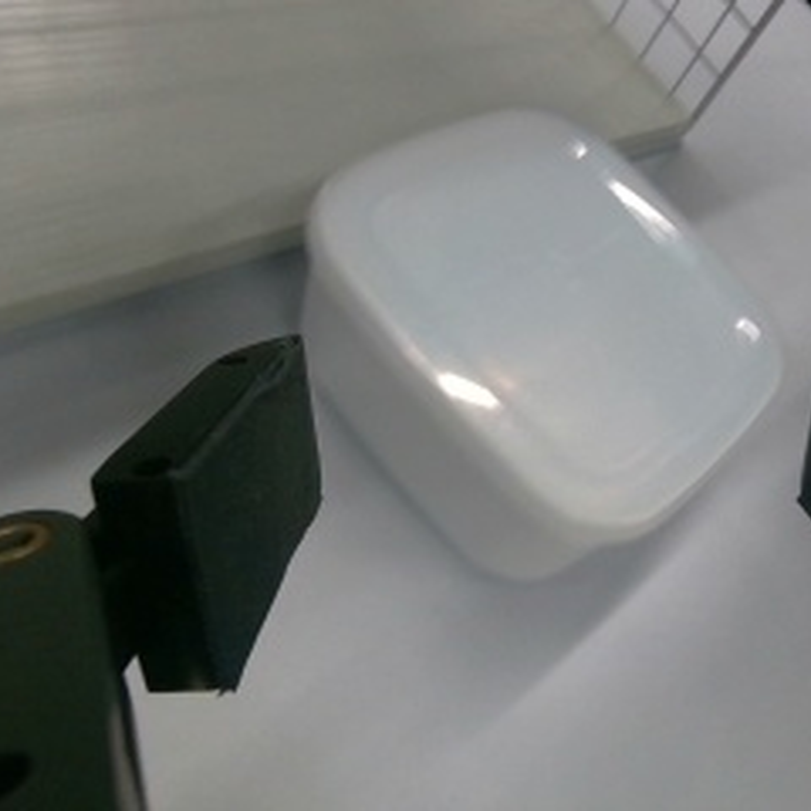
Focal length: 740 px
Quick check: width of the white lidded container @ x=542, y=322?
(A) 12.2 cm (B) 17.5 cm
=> A
